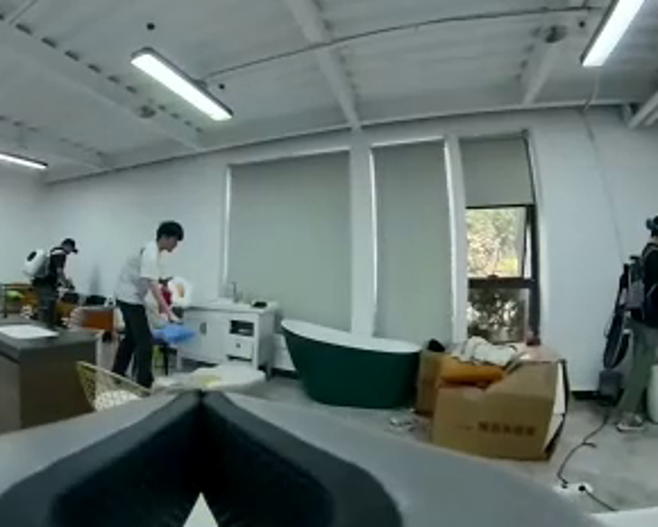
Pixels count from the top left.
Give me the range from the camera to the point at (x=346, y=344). 3.00 m
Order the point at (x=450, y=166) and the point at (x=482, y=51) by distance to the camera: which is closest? The point at (x=482, y=51)
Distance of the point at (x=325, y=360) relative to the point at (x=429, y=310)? 1.22 m
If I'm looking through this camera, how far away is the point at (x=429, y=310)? 3.53 m
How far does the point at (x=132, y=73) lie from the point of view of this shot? 2.34 m
